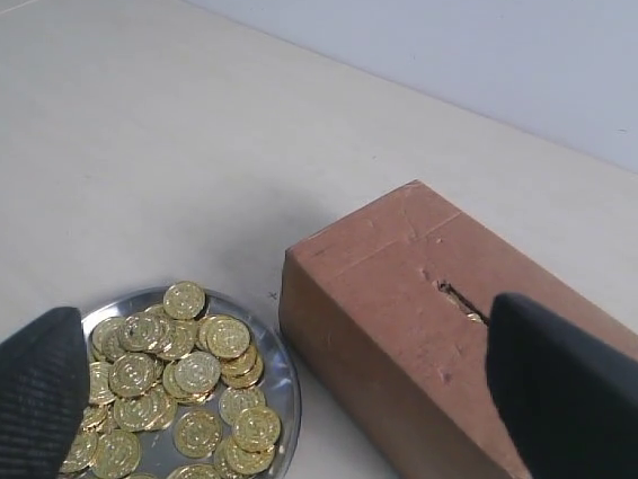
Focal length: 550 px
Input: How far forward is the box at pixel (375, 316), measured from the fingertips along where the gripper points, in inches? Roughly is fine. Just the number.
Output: 8
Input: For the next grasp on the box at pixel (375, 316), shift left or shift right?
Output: right
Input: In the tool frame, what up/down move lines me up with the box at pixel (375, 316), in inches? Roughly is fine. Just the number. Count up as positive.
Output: -5
